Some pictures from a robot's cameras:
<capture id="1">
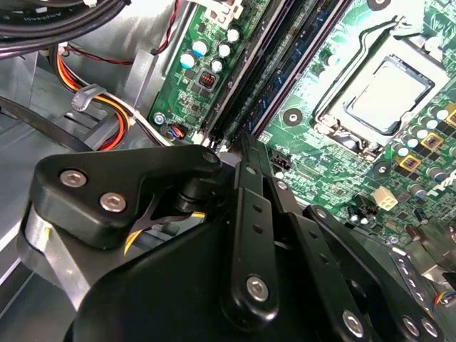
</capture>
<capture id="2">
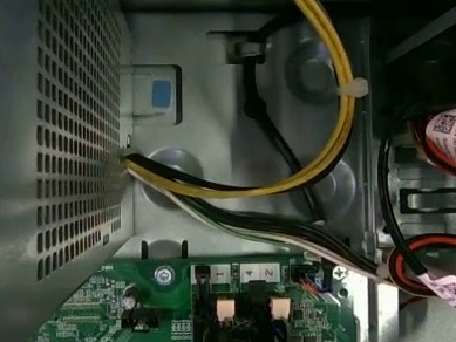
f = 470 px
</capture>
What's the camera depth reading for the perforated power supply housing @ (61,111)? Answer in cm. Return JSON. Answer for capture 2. {"result_cm": 8.4}
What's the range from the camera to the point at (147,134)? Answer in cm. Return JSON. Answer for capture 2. {"result_cm": 20.4}
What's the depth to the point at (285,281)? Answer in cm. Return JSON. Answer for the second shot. {"result_cm": 19.6}
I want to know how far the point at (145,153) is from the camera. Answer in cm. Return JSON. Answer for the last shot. {"result_cm": 20.4}
